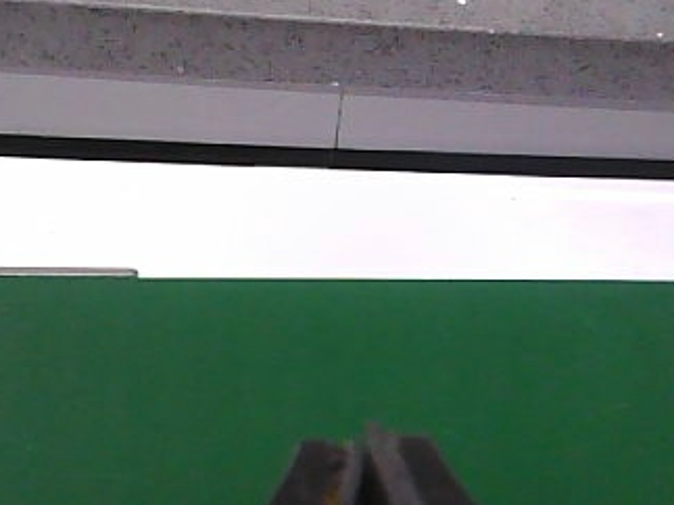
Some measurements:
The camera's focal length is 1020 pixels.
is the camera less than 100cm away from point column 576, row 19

Yes.

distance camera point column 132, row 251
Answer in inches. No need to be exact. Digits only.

21

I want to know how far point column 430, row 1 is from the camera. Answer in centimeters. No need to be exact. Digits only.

57

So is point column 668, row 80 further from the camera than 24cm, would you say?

Yes.

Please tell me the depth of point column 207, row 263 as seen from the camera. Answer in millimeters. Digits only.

523

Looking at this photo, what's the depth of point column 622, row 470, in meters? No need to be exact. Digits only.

0.35

